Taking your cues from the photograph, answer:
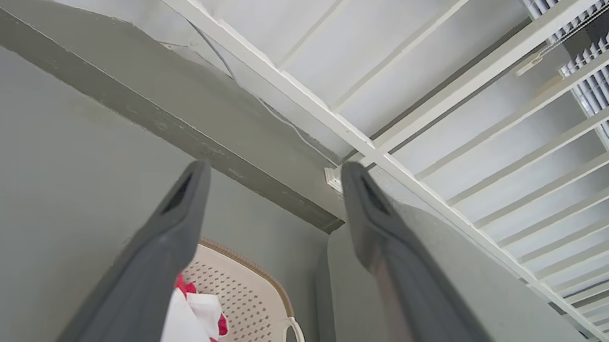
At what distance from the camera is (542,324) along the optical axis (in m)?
0.712

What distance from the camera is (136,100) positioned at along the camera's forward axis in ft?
2.168

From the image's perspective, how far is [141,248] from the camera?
0.071m

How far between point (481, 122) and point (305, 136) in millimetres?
570

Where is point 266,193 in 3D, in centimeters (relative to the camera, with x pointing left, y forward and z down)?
(10.4, 88.0, 5.9)

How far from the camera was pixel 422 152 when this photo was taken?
1251 millimetres

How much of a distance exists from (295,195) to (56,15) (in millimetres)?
691

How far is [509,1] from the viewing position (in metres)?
0.907

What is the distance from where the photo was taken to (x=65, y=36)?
0.586 meters

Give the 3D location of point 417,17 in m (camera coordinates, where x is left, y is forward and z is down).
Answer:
(-0.322, 0.964, -0.443)

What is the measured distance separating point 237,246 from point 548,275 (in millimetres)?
1376

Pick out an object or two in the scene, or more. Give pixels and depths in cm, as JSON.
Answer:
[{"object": "basket", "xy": [254, 299], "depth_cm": 56.6}]

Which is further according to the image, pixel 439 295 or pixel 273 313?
pixel 273 313

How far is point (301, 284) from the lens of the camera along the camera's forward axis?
803 millimetres

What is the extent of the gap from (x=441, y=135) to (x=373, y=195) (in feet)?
3.981

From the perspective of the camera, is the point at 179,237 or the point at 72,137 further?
the point at 72,137

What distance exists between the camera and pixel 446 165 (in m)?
1.086

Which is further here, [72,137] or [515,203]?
[515,203]
